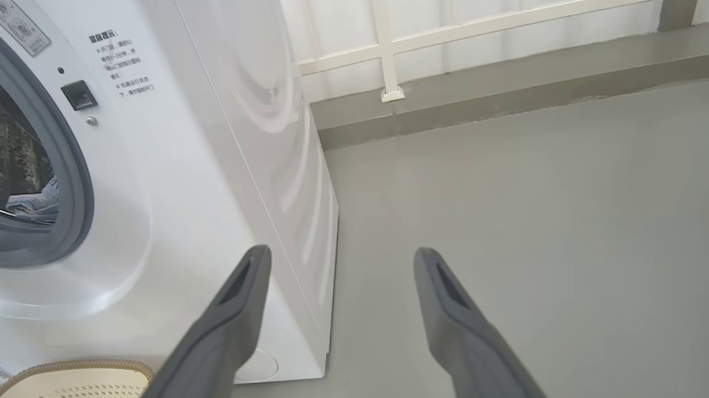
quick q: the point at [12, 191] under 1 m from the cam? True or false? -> true
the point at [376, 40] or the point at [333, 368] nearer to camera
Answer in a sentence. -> The point at [333, 368] is closest.
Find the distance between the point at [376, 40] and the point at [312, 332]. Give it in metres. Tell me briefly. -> ~0.818 m
